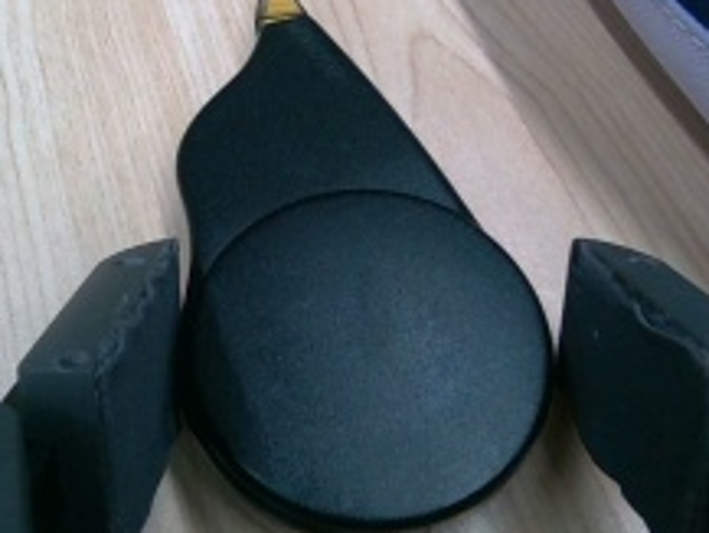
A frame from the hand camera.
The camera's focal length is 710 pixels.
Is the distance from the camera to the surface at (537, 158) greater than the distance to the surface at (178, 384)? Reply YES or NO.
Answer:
YES
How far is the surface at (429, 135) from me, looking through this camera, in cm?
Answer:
About 13.0 centimetres
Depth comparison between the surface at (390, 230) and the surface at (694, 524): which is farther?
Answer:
The surface at (390, 230)
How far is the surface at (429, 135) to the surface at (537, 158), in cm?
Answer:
About 2.0 centimetres
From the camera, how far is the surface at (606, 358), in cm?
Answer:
About 8.2 centimetres
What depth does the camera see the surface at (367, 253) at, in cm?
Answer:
About 8.7 centimetres
